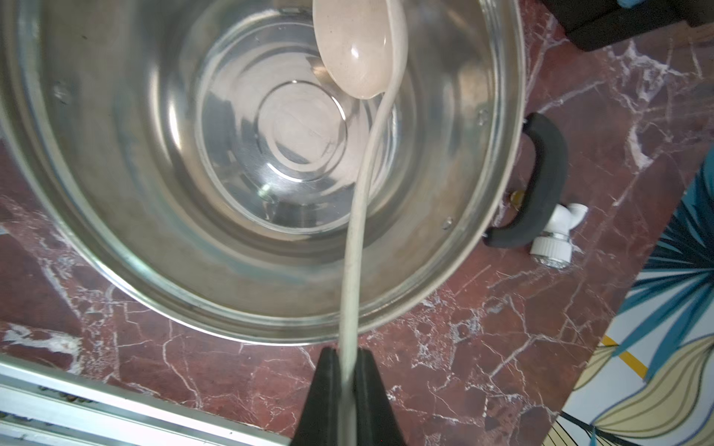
what is distance between the spoon at pixel (359, 49) and the white fitting at pixel (556, 235)
(in mm)
299 millimeters
Give me the depth of the white fitting at pixel (556, 235). (in mm)
301 millimeters
Ranking the spoon at pixel (359, 49) and the spot at (138, 417) by distance from the camera, which comes out farther?
The spot at (138, 417)
What's the distance between the spot at (529, 333) and the spot at (540, 383)? (in mm)
85 millimeters
Which is farther out, the spot at (79, 346) or the spot at (540, 383)?
The spot at (540, 383)
the spot at (542, 349) further than 800 millimeters from cam
Yes or no?
No
The spot at (232, 104) or the spot at (529, 333): which one is nearer the camera?
The spot at (232, 104)
What depth would a depth sensor at the camera report for the spot at (613, 51)? (in mm)
312 millimeters
